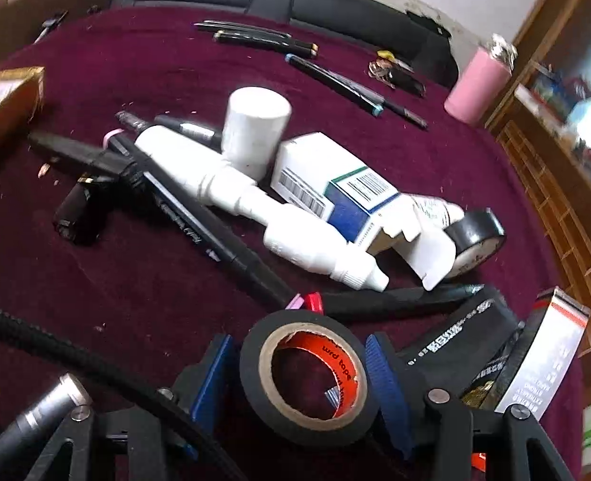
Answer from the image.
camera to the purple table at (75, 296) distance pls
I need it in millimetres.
109 mm
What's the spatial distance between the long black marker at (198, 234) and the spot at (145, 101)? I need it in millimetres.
169 mm
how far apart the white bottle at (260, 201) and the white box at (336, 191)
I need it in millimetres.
39 mm
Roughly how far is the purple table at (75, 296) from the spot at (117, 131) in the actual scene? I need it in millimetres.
96 mm
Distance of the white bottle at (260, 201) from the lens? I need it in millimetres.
147 mm
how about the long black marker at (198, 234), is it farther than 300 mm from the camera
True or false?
False
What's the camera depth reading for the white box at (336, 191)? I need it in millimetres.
147 mm
